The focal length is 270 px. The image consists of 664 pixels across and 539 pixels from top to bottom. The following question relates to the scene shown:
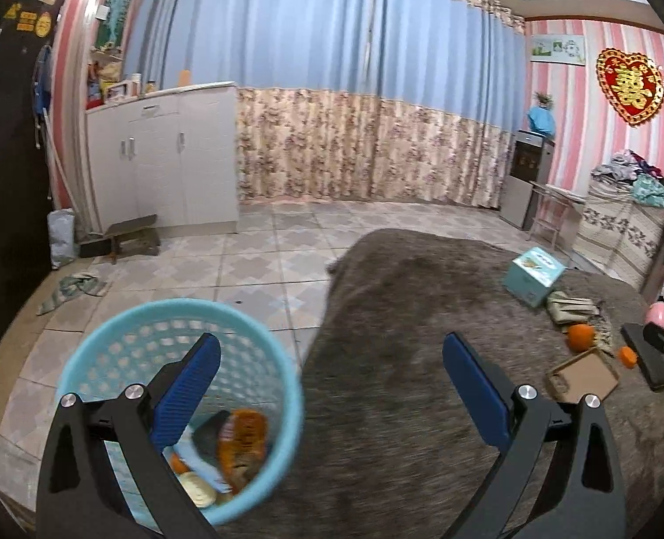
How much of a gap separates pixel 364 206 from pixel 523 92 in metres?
2.389

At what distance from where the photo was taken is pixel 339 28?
60.28 inches

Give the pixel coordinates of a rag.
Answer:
(74, 287)

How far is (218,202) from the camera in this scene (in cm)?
152.3

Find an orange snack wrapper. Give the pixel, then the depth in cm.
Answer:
(241, 437), 29.8 cm

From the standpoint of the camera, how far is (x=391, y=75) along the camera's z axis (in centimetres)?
183.7

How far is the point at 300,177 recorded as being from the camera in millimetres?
2177

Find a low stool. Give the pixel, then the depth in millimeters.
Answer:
[131,239], 1305 millimeters

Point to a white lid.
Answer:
(197, 485)

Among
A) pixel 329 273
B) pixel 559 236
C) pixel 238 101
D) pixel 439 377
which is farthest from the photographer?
pixel 559 236

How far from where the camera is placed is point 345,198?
2.361m

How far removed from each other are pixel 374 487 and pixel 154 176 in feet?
5.645

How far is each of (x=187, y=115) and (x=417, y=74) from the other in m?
1.902

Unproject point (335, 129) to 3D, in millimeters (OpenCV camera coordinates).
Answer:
(31, -1133, 2015)

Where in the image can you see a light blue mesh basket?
(109,331)

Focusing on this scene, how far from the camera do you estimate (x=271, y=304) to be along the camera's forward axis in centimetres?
109.5

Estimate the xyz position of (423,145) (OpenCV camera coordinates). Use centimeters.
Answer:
(85.9, -115.1, 225.6)

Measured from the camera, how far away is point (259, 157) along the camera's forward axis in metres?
2.003

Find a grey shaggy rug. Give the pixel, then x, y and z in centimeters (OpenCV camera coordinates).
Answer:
(409, 331), at (8.3, 6.7, 28.0)

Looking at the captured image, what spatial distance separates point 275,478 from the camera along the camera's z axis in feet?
0.466

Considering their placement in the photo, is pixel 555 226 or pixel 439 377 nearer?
pixel 439 377

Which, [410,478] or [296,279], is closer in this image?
[410,478]

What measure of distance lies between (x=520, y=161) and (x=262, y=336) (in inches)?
121.95
